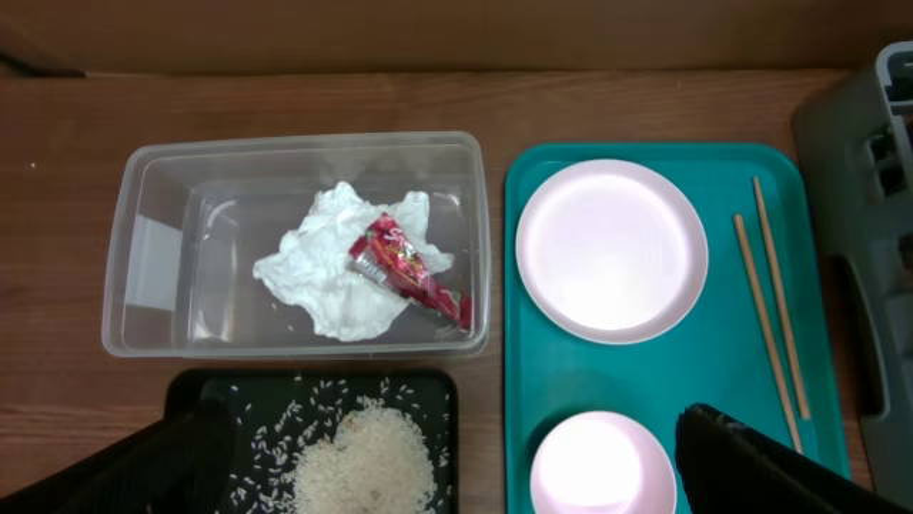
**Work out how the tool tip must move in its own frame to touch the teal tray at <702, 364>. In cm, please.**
In the end effector's own frame, reaching the teal tray at <702, 364> takes a move of 23.7cm to the right, 21.8cm down and 28.6cm forward.

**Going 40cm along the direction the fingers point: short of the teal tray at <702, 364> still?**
no

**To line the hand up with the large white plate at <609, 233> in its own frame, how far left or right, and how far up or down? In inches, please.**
It's 6.1in to the right and 4.5in down.

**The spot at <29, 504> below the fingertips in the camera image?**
Yes.

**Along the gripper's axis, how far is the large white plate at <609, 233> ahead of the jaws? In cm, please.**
Looks like 36.9cm.

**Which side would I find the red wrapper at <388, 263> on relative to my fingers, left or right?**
Left, that's it.

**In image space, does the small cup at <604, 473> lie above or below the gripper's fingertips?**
In the picture, the small cup at <604, 473> is below the gripper's fingertips.

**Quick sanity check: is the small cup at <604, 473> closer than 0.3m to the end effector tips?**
no

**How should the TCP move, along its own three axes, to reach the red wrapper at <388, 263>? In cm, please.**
Go 6.4cm to the left, 12.1cm down and 31.1cm forward.

